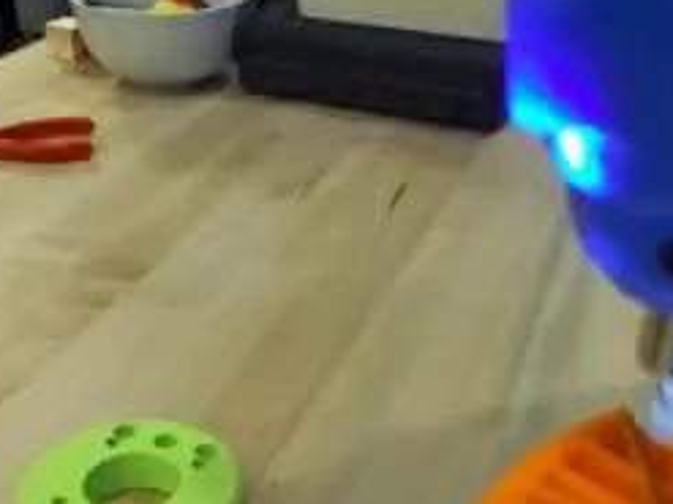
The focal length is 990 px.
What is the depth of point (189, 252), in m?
0.608
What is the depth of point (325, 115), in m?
0.815
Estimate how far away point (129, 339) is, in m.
0.523
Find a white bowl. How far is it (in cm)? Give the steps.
Pixel: (162, 50)
Edges: (80, 25), (232, 25)
Span in pixels = 232 - 80 = 152 px
True span ≈ 12.2 cm
Depth = focal length × true span / span in pixels = 990 × 12.2 / 152 = 79.5 cm
